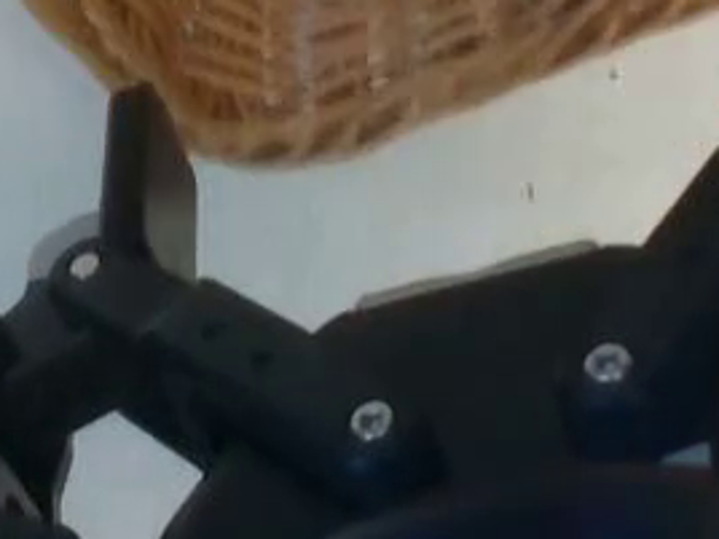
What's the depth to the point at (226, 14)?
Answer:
Looks like 34.4 cm.
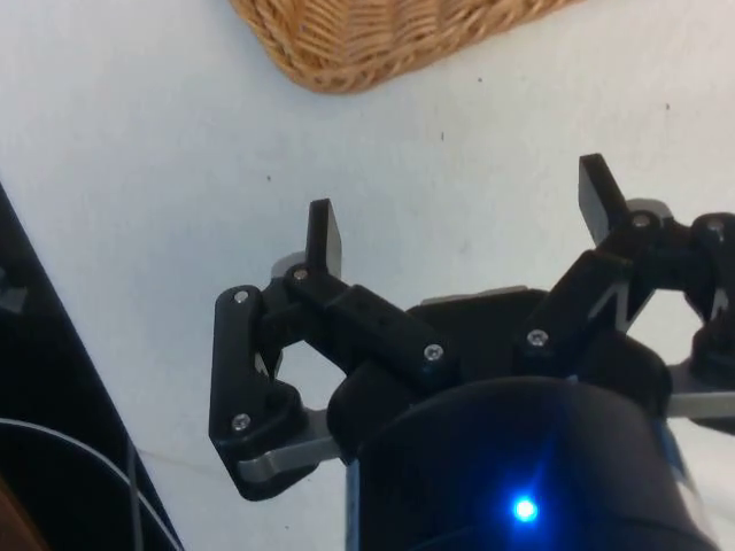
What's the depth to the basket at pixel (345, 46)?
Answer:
Looks like 34.5 cm.
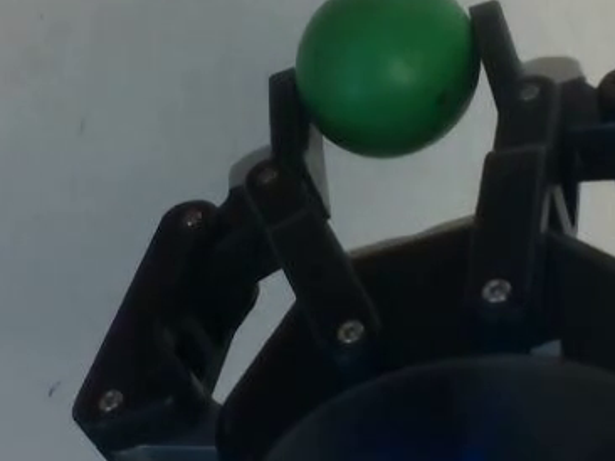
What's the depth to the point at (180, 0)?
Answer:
Looks like 39.2 cm.
